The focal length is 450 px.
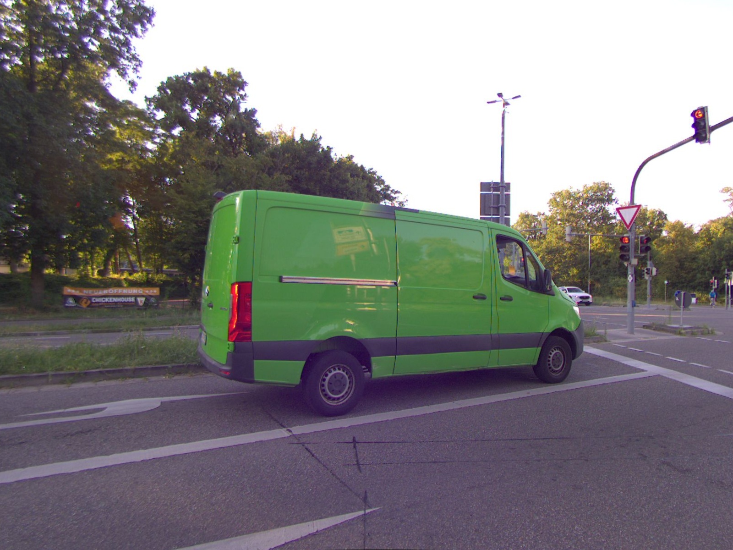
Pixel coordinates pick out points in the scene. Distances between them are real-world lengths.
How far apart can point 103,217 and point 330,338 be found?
2024cm

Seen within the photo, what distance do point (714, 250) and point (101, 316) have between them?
67349mm

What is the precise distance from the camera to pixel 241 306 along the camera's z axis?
4478 millimetres

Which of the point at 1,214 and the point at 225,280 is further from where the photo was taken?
the point at 1,214

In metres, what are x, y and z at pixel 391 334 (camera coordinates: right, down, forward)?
(0.30, 0.68, 5.32)

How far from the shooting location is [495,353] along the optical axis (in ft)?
20.1

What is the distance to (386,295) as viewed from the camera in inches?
208

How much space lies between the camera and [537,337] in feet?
21.3

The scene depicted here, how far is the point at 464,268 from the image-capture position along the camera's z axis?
5884mm

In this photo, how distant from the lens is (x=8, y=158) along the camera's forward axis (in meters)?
17.4

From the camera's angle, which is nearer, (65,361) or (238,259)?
(238,259)

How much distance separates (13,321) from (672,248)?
72658 millimetres

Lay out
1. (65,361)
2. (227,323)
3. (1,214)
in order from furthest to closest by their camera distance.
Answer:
1. (1,214)
2. (65,361)
3. (227,323)

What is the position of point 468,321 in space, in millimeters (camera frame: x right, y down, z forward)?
(1349, 589, 5867)

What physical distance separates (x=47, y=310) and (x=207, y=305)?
18321 millimetres

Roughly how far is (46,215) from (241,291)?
62.5 feet

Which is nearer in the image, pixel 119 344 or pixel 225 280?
pixel 225 280

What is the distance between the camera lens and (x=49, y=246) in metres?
20.5

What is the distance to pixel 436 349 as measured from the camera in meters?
5.63

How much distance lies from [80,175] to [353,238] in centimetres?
2317

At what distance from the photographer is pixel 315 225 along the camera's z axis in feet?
16.1

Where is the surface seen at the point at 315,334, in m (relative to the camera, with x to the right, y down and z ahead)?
(-0.53, 0.60, 4.79)

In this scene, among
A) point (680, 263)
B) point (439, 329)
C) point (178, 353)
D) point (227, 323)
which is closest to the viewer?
point (227, 323)
